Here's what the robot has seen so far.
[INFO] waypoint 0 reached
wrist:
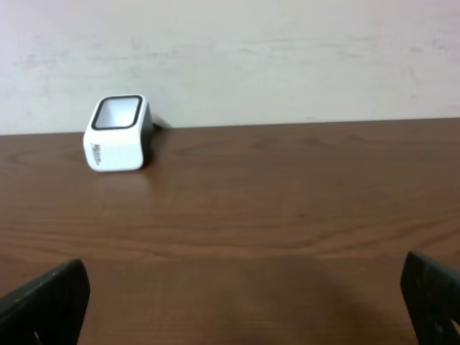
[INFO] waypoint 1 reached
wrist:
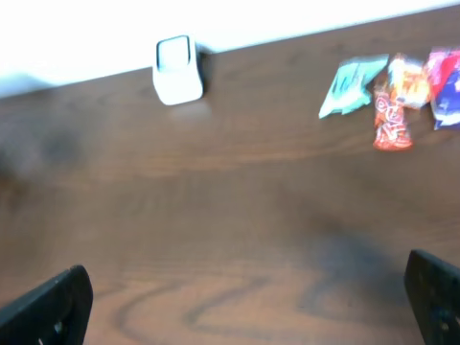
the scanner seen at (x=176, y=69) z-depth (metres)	0.59
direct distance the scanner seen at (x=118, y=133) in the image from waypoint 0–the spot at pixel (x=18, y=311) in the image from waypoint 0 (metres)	0.42
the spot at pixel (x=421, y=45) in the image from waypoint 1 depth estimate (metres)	0.56
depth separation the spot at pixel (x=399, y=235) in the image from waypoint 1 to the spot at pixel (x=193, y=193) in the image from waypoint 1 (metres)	0.12
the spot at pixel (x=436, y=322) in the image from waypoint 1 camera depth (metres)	0.08
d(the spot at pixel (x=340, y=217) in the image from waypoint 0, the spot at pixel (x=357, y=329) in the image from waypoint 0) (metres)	0.14
